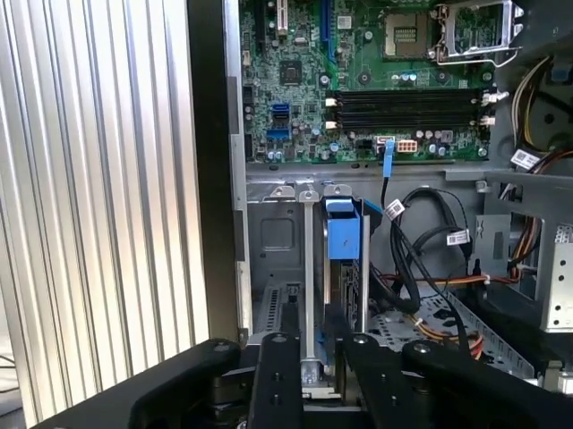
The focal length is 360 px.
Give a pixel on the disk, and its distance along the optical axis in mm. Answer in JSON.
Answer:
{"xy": [345, 239], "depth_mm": 226}

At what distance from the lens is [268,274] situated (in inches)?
15.35

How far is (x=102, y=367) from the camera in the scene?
420 mm

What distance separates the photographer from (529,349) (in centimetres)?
25.5

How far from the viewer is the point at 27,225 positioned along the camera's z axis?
15.50 inches

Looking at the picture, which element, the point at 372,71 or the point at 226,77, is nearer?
the point at 226,77

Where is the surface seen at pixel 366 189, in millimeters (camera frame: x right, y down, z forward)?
(83, -30, 371)

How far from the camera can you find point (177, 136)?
0.37 m

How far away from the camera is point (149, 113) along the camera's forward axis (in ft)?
1.21

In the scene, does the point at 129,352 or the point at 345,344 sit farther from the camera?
the point at 129,352

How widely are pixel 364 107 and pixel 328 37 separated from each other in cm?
7.4

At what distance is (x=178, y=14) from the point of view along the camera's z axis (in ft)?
1.16

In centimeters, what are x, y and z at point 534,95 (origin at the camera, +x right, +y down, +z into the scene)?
(24.2, -12.1, 34.2)

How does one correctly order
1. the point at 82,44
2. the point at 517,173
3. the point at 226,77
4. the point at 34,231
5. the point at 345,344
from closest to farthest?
the point at 345,344, the point at 226,77, the point at 517,173, the point at 82,44, the point at 34,231

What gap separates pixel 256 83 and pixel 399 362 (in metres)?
0.30

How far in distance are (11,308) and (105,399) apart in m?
0.43

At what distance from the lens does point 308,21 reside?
13.13 inches

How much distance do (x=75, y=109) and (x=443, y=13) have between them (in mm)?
380
